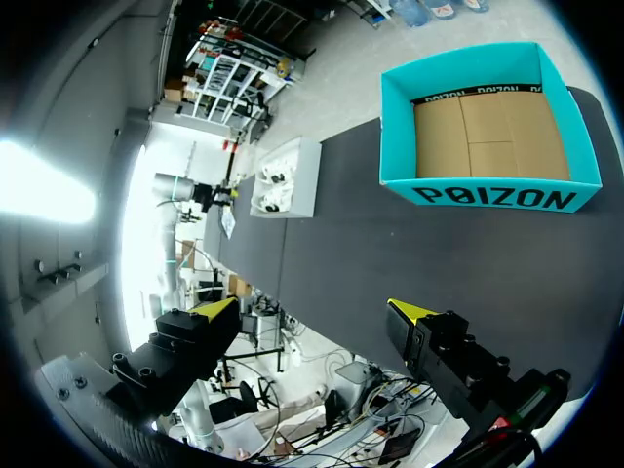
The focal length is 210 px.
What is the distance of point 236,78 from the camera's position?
3431mm

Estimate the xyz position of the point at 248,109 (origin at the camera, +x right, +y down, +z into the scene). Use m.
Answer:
(-1.449, -2.652, 3.842)

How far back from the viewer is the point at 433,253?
0.39 metres

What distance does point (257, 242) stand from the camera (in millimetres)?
1111

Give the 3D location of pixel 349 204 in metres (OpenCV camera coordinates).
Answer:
(0.107, -0.077, 0.609)

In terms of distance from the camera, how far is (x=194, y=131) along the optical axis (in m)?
4.18

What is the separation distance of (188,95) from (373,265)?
5130 mm

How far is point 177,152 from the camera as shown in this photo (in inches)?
158.21

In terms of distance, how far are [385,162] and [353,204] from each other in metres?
0.25

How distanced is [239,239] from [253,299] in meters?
1.54

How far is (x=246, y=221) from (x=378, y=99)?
1.54m

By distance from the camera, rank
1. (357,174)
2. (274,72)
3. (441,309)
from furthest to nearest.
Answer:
1. (274,72)
2. (357,174)
3. (441,309)

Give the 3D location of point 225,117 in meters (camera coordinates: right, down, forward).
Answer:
(-2.248, -2.869, 4.368)

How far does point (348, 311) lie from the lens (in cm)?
55.8

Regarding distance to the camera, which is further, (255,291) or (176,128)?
(176,128)

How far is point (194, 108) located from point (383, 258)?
533.9cm

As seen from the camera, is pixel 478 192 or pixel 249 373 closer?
pixel 478 192

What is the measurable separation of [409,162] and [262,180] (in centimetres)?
69.2

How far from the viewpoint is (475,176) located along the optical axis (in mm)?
320

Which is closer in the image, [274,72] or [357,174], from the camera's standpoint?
[357,174]

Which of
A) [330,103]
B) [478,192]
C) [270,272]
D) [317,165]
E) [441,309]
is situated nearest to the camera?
[478,192]

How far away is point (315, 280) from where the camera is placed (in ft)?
2.27

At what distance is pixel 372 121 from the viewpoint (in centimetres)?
56.6
